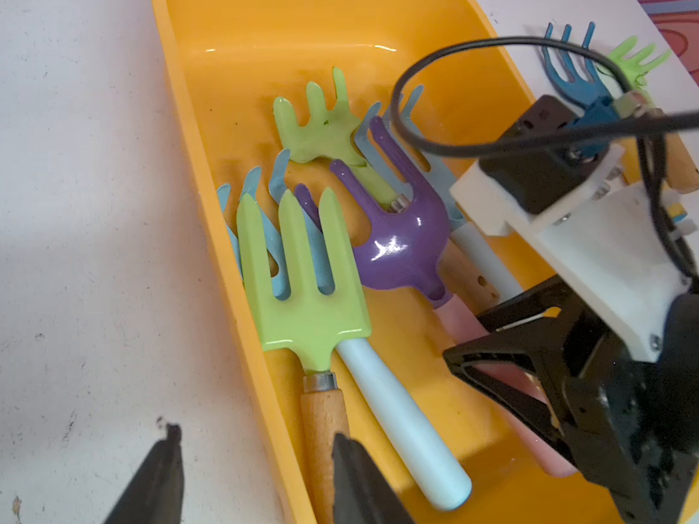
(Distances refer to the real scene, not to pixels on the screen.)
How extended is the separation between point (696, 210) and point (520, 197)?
42.3cm

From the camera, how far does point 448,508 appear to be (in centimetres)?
25.6

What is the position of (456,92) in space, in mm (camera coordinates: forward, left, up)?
(365, -82, 129)

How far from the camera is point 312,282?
0.253 m

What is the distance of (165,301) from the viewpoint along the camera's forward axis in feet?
0.745

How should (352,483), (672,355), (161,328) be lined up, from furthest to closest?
1. (161,328)
2. (672,355)
3. (352,483)

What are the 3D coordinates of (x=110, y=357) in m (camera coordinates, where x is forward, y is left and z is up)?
(0.205, 0.124, -0.047)

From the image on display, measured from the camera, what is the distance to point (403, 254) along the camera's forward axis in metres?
0.293

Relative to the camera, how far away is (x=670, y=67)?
630mm

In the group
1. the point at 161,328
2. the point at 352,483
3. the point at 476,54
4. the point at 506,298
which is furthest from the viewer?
the point at 476,54

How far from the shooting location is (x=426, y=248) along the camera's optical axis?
0.985 feet

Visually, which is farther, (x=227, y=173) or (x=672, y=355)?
(x=227, y=173)

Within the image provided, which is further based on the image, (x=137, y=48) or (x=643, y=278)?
(x=137, y=48)

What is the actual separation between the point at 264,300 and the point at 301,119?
139 millimetres

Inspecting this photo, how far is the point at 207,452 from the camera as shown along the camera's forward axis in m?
0.217

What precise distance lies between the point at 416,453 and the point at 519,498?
0.067m

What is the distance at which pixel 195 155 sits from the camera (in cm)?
18.5

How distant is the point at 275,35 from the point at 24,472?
0.301m

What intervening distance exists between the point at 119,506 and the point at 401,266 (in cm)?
23.7

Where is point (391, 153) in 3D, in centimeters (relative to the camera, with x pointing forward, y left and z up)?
(32.0, -2.7, 7.5)

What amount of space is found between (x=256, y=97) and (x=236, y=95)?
1.5 centimetres

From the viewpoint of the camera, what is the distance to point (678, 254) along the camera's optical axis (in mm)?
206

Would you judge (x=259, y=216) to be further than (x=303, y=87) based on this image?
No
